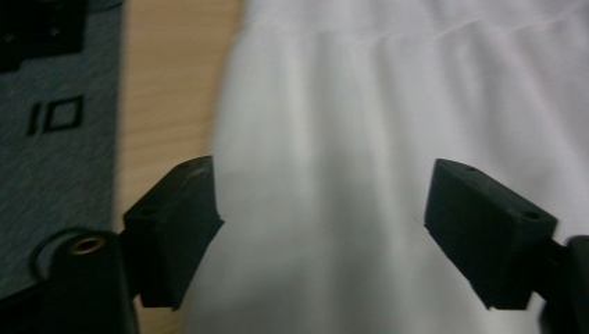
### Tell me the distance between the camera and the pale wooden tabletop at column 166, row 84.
The pale wooden tabletop at column 166, row 84 sits about 17.9 centimetres away.

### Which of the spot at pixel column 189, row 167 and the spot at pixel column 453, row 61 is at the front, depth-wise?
Going with the spot at pixel column 189, row 167.

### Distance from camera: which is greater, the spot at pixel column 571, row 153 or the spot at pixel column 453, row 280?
That would be the spot at pixel column 571, row 153.

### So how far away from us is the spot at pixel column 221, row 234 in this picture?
I'd estimate 13.4 centimetres.

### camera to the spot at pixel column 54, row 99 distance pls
86.1 centimetres from the camera.

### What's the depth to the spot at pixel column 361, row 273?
Somewhere near 12.6 centimetres.

